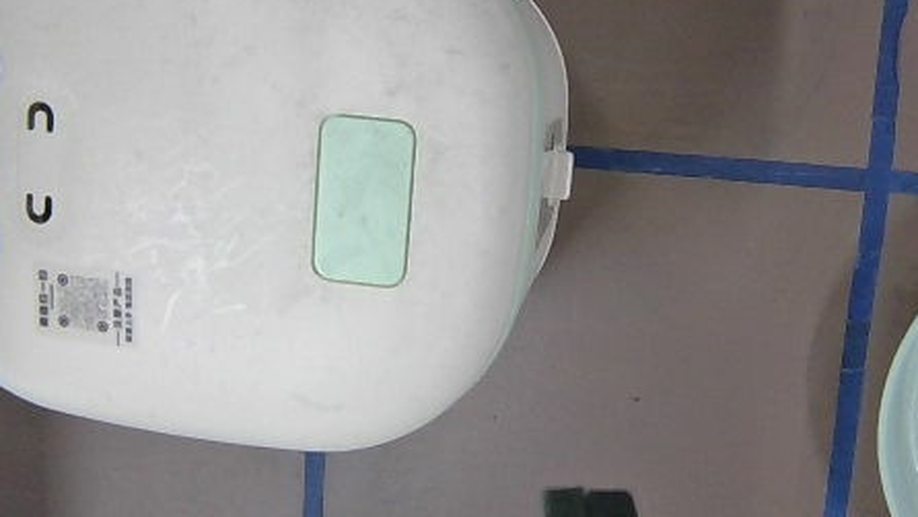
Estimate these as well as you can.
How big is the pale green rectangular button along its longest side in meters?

0.044 m

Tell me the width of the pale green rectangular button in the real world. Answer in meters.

0.025 m

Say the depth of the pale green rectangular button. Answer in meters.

0.250 m

